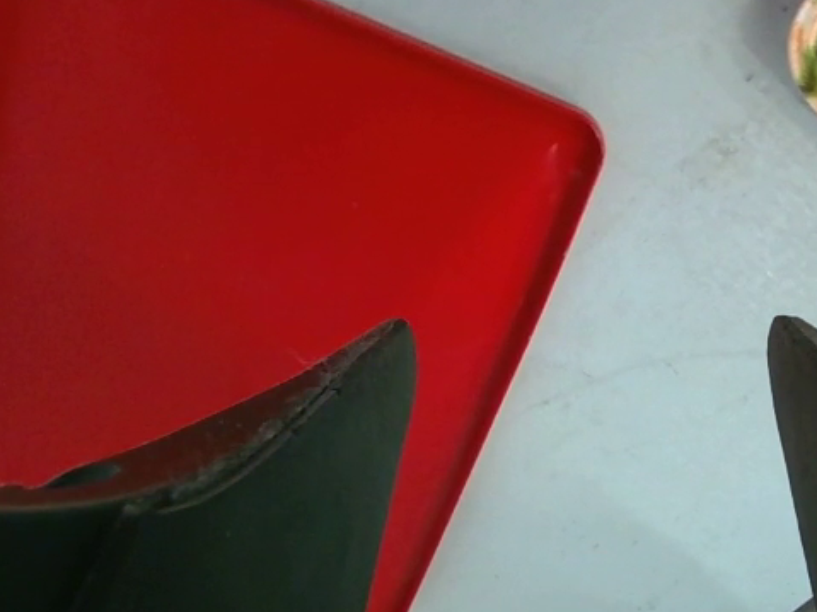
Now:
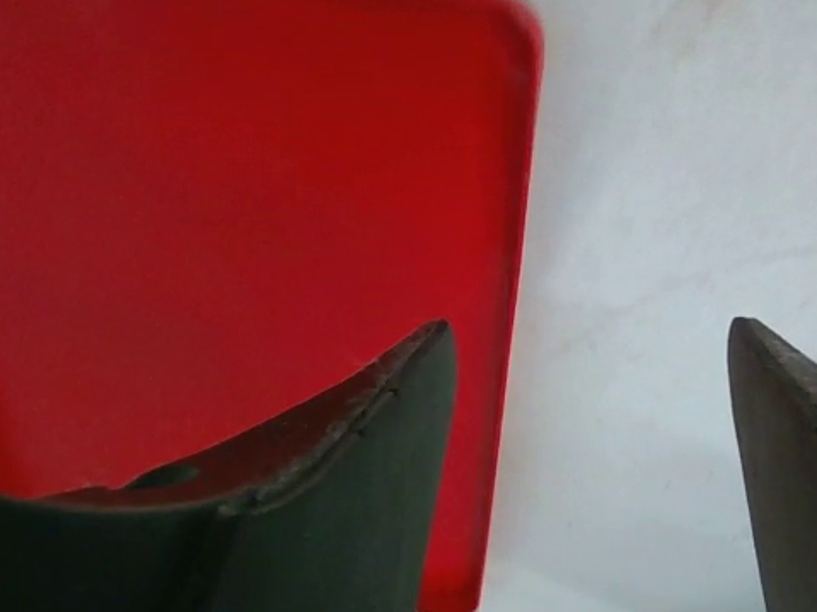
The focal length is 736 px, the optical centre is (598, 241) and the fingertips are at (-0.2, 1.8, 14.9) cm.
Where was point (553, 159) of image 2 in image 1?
[583, 243]
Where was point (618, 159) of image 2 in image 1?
[632, 253]
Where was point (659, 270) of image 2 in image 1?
[639, 348]
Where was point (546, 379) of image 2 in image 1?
[518, 429]
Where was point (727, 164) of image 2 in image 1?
[711, 273]
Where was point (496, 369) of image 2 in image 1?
[481, 412]
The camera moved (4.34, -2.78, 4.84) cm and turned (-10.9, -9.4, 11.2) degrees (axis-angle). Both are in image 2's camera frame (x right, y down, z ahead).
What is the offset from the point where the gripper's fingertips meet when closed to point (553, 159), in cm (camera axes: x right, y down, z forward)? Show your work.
In image 1: (583, 243)
Lens distortion: small
Corrected for the turn = (583, 243) rotated by (10.9, 9.4, -11.2) degrees = (692, 92)
Disparity in x = 692 − 553 = 139 px
Pixels from centre = 692 − 598 = 94 px
Depth = (focal length × move right − pixels from centre × move ahead) ÷ disparity = (736 × 4.34 − 94 × 4.84) ÷ 139 = (3194.24 − 454.96) ÷ 139 = 2739.28 ÷ 139 = 19.7 cm
Right of the camera = (x − centre x) × depth ÷ focal length = (553 − 598) × 19.7 ÷ 736 = -1.2 cm
Down from the camera = (y − centre y) × depth ÷ focal length = (159 − 241) × 19.7 ÷ 736 = -2.2 cm
Offset = (right, down, depth) − fingertips = (-1.2, -2.2, 19.7) − (-0.2, 1.8, 14.9) = (-1.0, -4.0, 4.8) cm
Would the fingertips close on that exact spot? no
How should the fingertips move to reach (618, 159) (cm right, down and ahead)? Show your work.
In image 1: (632, 253)
Lens distortion: small
Corrected for the turn = (632, 253) rotated by (10.9, 9.4, -11.2) degrees = (744, 92)
Disparity in x = 744 − 618 = 126 px
Pixels from centre = 744 − 598 = 146 px
Depth = (focal length × move right − pixels from centre × move ahead) ÷ disparity = (736 × 4.34 − 146 × 4.84) ÷ 126 = (3194.24 − 706.64) ÷ 126 = 2487.6 ÷ 126 = 19.7 cm
Right of the camera = (x − centre x) × depth ÷ focal length = (618 − 598) × 19.7 ÷ 736 = 0.5 cm
Down from the camera = (y − centre y) × depth ÷ focal length = (159 − 241) × 19.7 ÷ 736 = -2.2 cm
Offset = (right, down, depth) − fingertips = (0.5, -2.2, 19.7) − (-0.2, 1.8, 14.9) = (0.7, -4.0, 4.8) cm
Would the fingertips close on that exact spot? no
